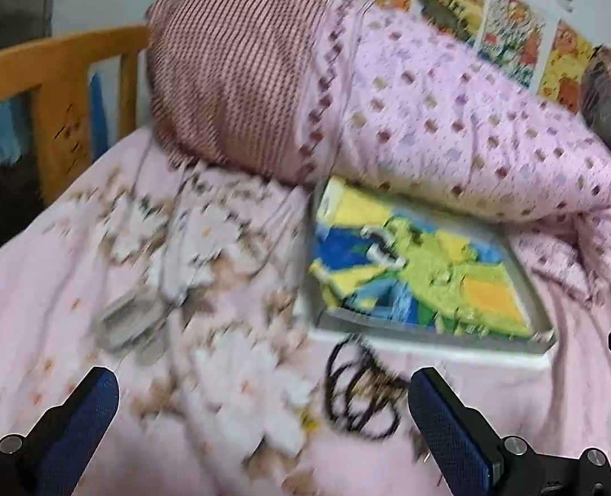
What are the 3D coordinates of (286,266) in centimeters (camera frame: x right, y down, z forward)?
(-2.1, 2.1, 39.2)

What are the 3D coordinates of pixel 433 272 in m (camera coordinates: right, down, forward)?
(0.180, 0.031, 0.461)

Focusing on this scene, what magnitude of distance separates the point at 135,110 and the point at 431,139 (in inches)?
21.23

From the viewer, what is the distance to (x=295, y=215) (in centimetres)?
46.7

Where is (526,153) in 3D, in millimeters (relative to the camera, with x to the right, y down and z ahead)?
(342, -148, 437)

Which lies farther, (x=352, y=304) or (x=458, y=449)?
(x=352, y=304)

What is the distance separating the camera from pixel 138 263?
328 mm

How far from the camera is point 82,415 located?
0.069 metres

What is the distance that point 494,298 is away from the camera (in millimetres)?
455

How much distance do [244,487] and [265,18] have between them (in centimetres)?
57.4

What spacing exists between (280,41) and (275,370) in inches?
17.10

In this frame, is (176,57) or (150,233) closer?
(150,233)

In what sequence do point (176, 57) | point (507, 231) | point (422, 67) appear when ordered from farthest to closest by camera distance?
point (507, 231) → point (422, 67) → point (176, 57)

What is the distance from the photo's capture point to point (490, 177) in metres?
0.450

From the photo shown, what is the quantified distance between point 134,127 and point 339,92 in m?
0.420

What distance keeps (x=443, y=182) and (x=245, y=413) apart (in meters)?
0.401

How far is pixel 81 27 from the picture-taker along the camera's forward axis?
87.7 centimetres

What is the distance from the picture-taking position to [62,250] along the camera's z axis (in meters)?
0.286

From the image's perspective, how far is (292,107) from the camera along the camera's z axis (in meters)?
0.444

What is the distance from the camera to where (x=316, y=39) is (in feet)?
1.459

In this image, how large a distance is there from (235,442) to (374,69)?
49.9cm

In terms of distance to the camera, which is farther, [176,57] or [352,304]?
[176,57]

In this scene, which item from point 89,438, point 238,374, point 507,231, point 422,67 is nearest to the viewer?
point 89,438
